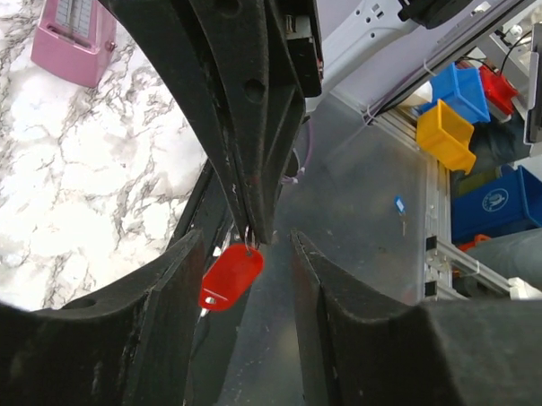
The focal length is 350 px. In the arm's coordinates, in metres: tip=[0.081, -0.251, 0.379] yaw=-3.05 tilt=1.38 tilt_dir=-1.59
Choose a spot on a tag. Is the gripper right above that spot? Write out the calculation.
Tag: pixel (238, 266)
Spot straight below the gripper: (222, 256)
Gap right in the picture ≈ 0.009 m
Gap up in the picture ≈ -0.004 m
Picture right, in the arm's axes = (cos(yaw), sin(yaw)) = (cos(-3.05), sin(-3.05)) = (-0.996, -0.091)
Picture up, in the arm's axes = (-sin(yaw), cos(yaw)) = (0.091, -0.996)
Move = gap right × picture right + gap up × picture up = 0.009 × (-0.996, -0.091) + (-0.004) × (0.091, -0.996) = (-0.009, 0.003) m
New position = tip + move = (0.081, -0.251) + (-0.009, 0.003) = (0.072, -0.248) m
Distance to move = √((-0.009)² + 0.003²) = 0.009 m
Lined up (within 0.02 m)? 0.009 < 0.02, so yes
